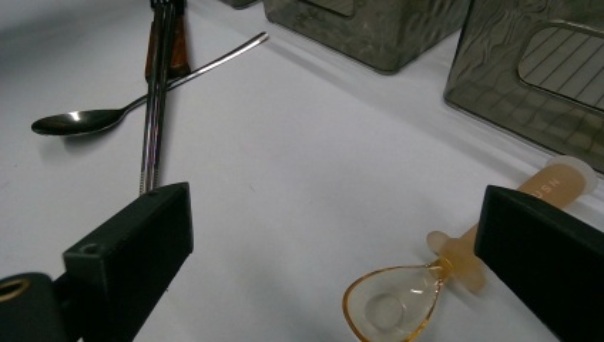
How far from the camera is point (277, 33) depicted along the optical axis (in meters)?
0.277

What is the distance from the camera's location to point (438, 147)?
0.572 feet

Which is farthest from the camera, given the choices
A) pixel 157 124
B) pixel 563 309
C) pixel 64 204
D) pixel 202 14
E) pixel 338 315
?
pixel 202 14

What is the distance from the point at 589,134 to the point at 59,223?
27.3cm

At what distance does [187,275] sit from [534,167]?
0.181 m

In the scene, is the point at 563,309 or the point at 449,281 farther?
the point at 449,281

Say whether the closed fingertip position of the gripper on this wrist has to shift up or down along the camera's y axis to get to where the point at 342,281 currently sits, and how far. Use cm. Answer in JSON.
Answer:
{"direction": "down", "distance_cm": 4.1}

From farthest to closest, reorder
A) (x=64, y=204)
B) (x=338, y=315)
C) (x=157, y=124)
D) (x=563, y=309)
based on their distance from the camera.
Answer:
(x=157, y=124)
(x=64, y=204)
(x=338, y=315)
(x=563, y=309)

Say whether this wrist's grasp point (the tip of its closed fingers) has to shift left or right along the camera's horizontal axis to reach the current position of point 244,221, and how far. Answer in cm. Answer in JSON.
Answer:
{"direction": "left", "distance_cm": 3.8}

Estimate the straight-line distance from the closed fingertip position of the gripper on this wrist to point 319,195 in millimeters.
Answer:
49

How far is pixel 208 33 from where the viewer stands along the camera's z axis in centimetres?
29.0

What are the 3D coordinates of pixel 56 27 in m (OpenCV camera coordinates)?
(-0.267, -0.156, 0.335)

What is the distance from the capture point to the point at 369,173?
0.167 metres

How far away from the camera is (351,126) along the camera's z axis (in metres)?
0.192

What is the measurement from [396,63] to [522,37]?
81 mm

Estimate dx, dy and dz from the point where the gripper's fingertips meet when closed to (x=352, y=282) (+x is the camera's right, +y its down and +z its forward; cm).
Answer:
(1.1, 3.6, 0.6)

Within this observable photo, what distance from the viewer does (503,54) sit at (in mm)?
156

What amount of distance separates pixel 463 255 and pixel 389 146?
7.4cm

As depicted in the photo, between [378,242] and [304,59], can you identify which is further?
[304,59]

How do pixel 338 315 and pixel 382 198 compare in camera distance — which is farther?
pixel 382 198

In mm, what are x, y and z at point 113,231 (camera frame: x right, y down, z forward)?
(-38, 12, 62)

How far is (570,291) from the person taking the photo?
6.3cm

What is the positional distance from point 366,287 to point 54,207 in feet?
0.572

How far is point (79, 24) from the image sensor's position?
0.333 meters

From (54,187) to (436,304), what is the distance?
0.701 feet

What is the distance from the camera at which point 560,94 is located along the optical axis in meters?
0.147

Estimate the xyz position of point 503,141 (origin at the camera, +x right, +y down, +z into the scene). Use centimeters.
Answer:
(11.3, -1.6, 17.3)
